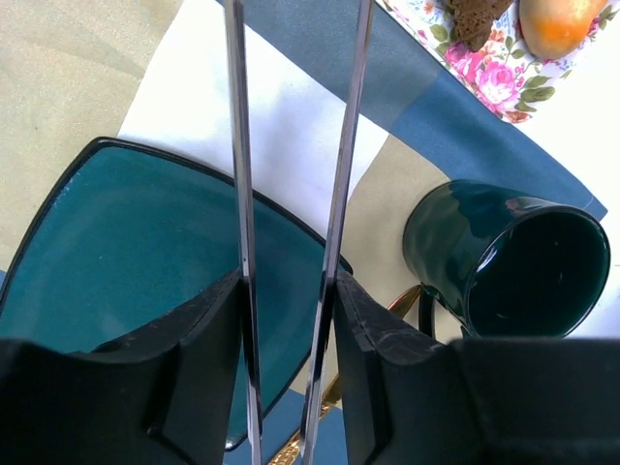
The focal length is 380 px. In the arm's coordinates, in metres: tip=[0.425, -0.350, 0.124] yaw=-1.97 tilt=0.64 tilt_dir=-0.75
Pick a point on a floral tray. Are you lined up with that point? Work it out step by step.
Floral tray: pixel (509, 79)
Where the gripper would land if it went straight down: (260, 223)
Error right in the image ≈ 0.170 m
Error up in the image ≈ 0.086 m
Image right, in the arm's axes = (cos(yaw), sin(yaw)) = (cos(-1.97), sin(-1.97)) = (-0.389, -0.921)
Image up, in the arm's axes = (-sin(yaw), cos(yaw)) = (0.921, -0.389)
Move = error right * image right + error up * image up = 0.170 * (-0.389, -0.921) + 0.086 * (0.921, -0.389) = (0.013, -0.190) m
Target = tip + move = (0.425, -0.350) + (0.013, -0.190) = (0.438, -0.540) m
Distance to move = sqrt(0.013^2 + (-0.190)^2) = 0.190 m
Lined up (within 0.02 m)? 0.190 >= 0.02, so no
